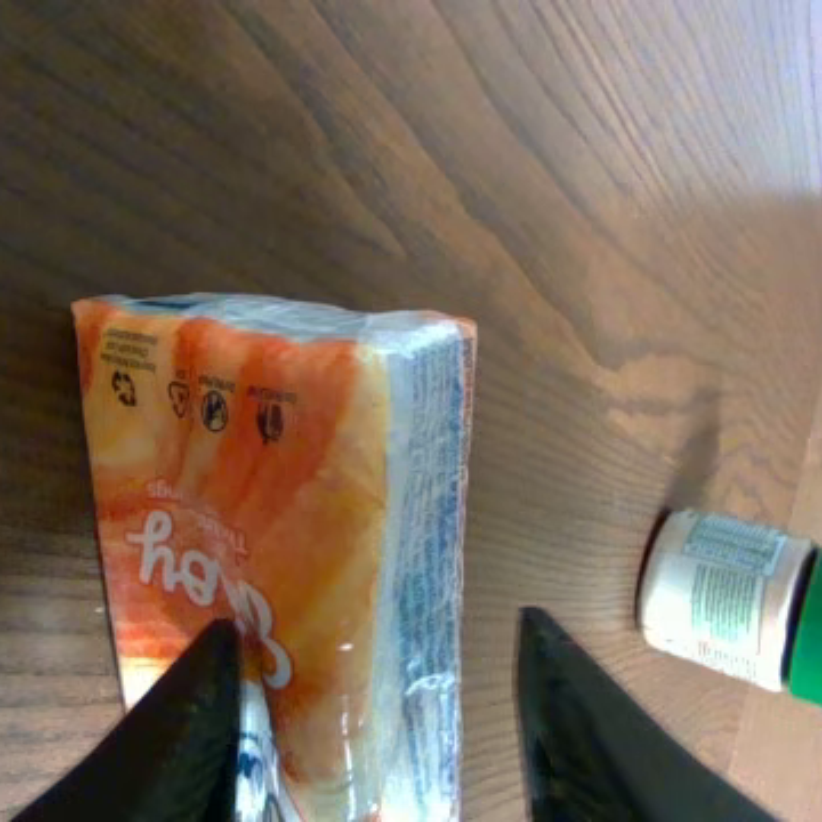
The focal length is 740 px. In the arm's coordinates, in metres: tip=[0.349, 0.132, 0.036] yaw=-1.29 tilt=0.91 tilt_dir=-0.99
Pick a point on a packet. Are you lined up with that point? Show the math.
Packet: pixel (277, 409)
Going straight down, the gripper lands at: (151, 583)
Error right in the image ~ -0.013 m, after correcting for the viewing angle (in raw pixels, the point is right of the landing spot)
Error up in the image ~ 0.037 m
Image right, in the arm's axes = (cos(yaw), sin(yaw)) = (cos(-1.29), sin(-1.29)) = (0.277, -0.961)
Image up, in the arm's axes = (-sin(yaw), cos(yaw)) = (0.961, 0.277)
Move = error right * image right + error up * image up = -0.013 * (0.277, -0.961) + 0.037 * (0.961, 0.277) = (0.032, 0.023) m
New position = tip + move = (0.349, 0.132) + (0.032, 0.023) = (0.381, 0.155) m
Length of the move = sqrt(0.032**2 + 0.023**2) = 0.039 m
Lined up (within 0.02 m)? 0.039 >= 0.02, so no
